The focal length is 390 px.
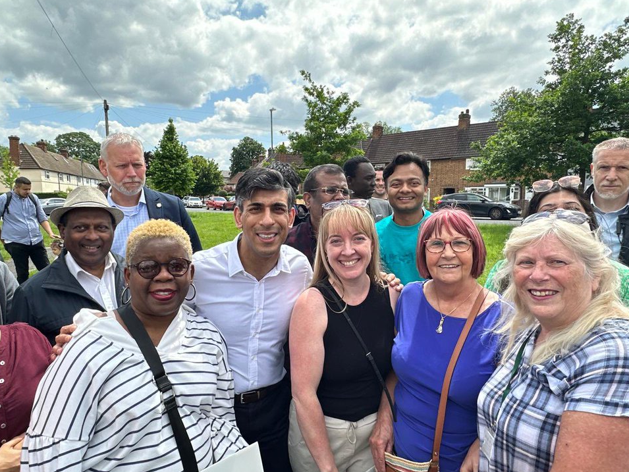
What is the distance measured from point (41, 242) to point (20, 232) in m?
0.46

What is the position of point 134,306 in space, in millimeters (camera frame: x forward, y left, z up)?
(1853, 871, -342)

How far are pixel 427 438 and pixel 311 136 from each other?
20.1 m

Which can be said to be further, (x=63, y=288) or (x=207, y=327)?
(x=63, y=288)

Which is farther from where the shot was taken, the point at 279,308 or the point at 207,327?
the point at 279,308

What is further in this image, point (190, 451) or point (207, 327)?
point (207, 327)

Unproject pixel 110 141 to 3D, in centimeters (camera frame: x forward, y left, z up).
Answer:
(399, 209, 97)

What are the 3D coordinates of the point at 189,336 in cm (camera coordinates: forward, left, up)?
(193, 63, -51)

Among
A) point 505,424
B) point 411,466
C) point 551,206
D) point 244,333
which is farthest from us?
point 551,206

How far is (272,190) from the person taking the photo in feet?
8.12

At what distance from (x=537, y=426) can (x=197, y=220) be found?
22.5m

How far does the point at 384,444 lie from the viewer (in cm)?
213

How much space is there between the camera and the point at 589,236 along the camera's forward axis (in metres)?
1.70

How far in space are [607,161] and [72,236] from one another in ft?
15.0

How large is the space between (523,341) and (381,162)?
152 ft

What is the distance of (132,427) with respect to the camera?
161 centimetres

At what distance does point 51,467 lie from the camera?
145 cm

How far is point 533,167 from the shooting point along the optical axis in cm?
2050

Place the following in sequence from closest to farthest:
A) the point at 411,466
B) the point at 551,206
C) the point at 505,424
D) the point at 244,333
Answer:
1. the point at 505,424
2. the point at 411,466
3. the point at 244,333
4. the point at 551,206

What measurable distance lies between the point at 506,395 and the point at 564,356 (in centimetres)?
30

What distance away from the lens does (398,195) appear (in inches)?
146

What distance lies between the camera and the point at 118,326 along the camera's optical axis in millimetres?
1729

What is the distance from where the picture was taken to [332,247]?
7.70 ft
